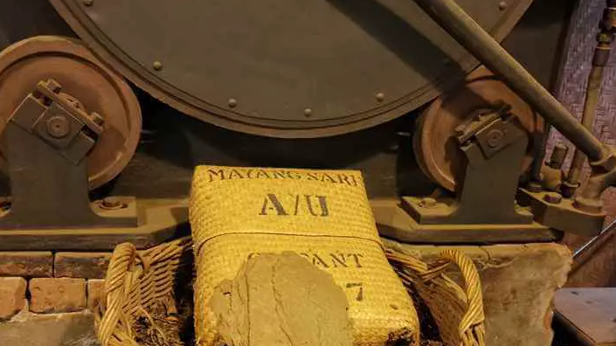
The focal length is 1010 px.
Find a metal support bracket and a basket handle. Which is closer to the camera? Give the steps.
Metal support bracket: pixel (51, 169), depth ≈ 206.1 cm
Basket handle: pixel (117, 288), depth ≈ 183.1 cm
Compare the depths: 183.1 < 206.1
Closer to the camera: basket handle
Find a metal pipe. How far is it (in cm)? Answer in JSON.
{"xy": [589, 124], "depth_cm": 234.7}
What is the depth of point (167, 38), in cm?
205.4
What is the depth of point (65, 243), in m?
2.11
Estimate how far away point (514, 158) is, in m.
2.29
